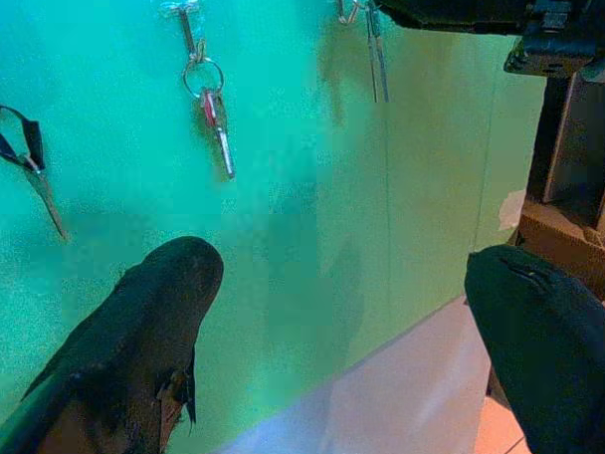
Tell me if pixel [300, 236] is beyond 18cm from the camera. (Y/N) Y.
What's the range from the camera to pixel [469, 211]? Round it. 39cm.
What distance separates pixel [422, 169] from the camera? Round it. 32cm.
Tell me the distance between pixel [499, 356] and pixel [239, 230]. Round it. 19cm.
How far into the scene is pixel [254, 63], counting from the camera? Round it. 21cm.
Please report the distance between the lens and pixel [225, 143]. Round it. 22cm.
